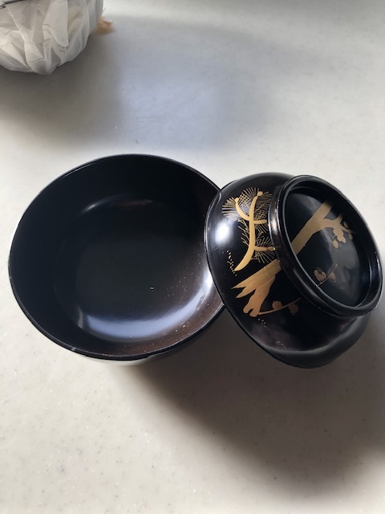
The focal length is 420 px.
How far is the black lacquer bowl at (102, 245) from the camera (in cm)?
24.7
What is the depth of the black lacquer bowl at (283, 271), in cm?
23.0
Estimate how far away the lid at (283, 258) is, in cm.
23.0
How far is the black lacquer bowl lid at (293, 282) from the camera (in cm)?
23.0
